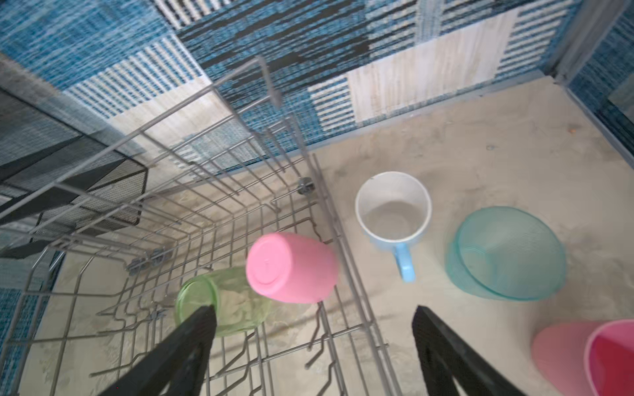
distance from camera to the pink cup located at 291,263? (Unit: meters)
0.217 m
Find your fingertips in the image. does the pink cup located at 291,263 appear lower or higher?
higher
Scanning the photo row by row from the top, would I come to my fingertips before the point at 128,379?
yes
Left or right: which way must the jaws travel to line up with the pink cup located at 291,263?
left
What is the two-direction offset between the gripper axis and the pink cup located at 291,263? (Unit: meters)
left 0.019 m / down 0.065 m
